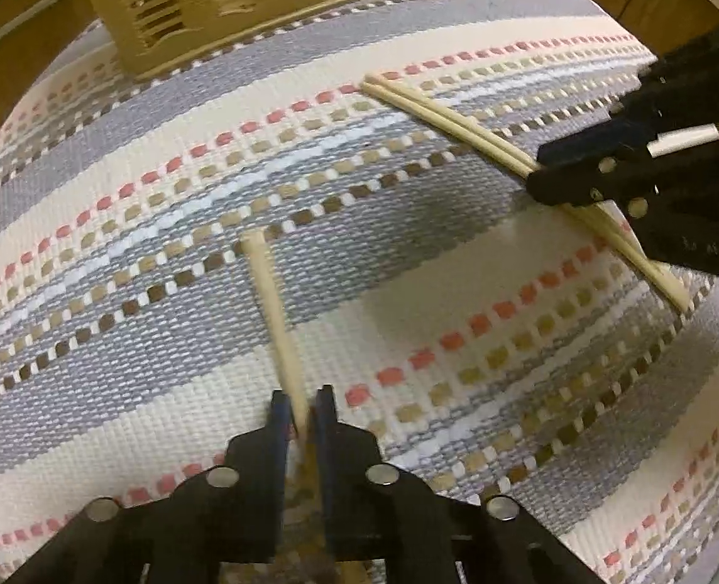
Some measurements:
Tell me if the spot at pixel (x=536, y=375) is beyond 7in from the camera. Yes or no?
No.
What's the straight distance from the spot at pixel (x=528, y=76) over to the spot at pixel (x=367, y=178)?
131mm.
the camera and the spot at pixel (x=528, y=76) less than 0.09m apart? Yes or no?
No.
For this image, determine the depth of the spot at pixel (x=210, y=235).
145mm.
